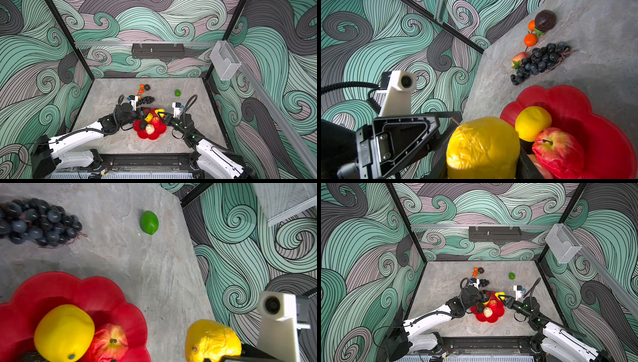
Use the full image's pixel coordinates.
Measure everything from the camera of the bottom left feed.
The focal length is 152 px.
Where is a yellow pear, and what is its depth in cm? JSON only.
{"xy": [210, 344], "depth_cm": 13.6}
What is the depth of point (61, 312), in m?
0.20
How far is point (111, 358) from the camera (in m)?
0.22
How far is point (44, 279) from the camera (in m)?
0.21
